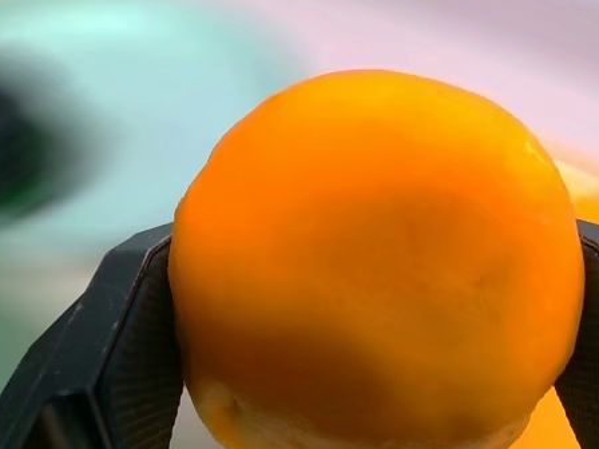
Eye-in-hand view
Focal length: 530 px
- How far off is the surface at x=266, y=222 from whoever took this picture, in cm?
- 6.7 cm
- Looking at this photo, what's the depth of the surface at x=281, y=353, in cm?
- 6.5 cm
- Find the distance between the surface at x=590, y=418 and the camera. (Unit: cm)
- 7.6 cm
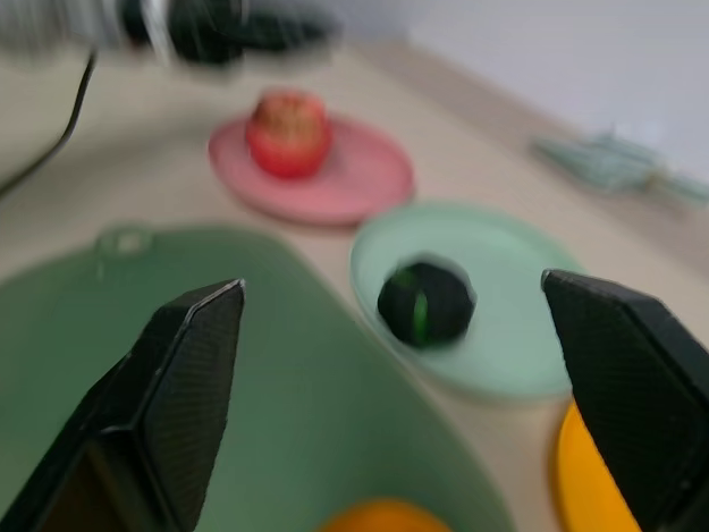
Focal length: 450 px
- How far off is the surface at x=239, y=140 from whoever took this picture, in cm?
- 42.8 cm
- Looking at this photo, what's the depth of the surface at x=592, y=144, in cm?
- 60.8 cm
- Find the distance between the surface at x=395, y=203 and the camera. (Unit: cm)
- 40.9 cm
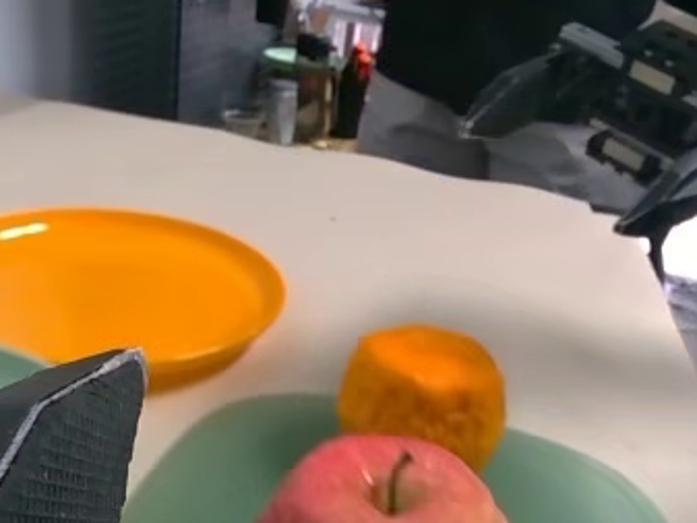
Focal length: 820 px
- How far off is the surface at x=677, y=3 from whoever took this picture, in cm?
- 34.8 cm
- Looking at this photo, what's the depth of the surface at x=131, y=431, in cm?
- 9.7 cm
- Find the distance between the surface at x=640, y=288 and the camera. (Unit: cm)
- 58.7 cm
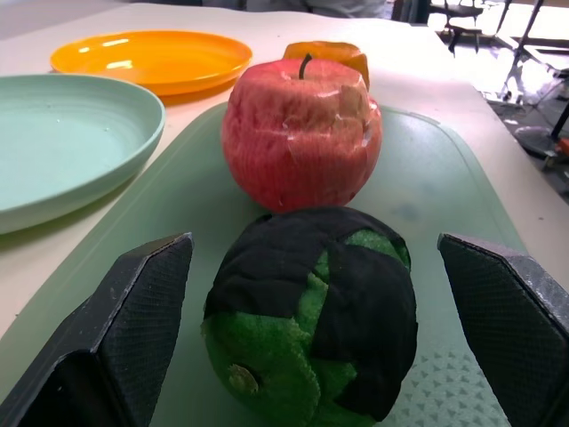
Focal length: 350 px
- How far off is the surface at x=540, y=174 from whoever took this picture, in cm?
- 23.7 cm
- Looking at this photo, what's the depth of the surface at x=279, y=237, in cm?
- 8.9 cm
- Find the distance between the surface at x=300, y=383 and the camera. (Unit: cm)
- 7.7 cm
